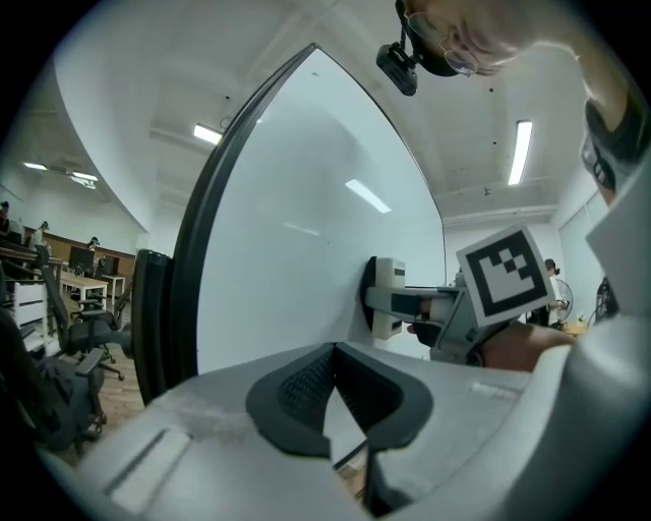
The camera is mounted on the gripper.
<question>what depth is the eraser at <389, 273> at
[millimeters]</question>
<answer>It's about 205 millimeters away.</answer>
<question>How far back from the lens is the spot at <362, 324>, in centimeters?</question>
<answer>Its depth is about 22.7 centimeters.</answer>
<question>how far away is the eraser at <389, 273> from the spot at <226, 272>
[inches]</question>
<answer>approx 7.6 inches</answer>
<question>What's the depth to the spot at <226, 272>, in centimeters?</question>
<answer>Roughly 10.8 centimeters from the viewpoint.</answer>
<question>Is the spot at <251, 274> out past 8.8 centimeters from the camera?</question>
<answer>Yes.</answer>
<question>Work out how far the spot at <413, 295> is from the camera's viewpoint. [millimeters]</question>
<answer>Around 154 millimeters.</answer>
